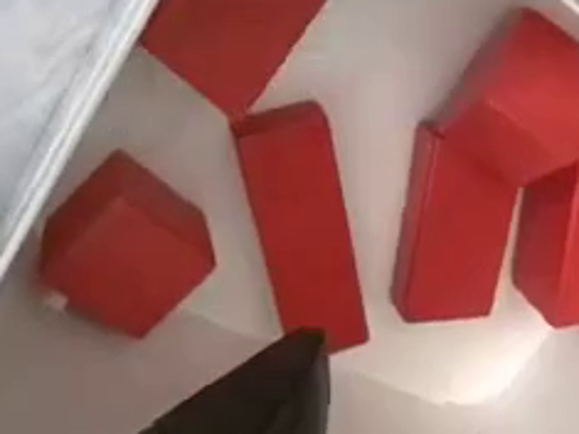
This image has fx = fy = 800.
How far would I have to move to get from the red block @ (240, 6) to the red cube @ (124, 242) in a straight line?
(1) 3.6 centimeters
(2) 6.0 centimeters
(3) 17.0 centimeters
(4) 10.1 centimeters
(2)
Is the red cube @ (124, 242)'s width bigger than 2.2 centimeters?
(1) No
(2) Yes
(2)
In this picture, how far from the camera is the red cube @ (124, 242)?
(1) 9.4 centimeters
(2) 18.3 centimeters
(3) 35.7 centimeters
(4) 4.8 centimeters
(2)
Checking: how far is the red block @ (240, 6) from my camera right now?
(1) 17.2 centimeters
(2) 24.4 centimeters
(1)
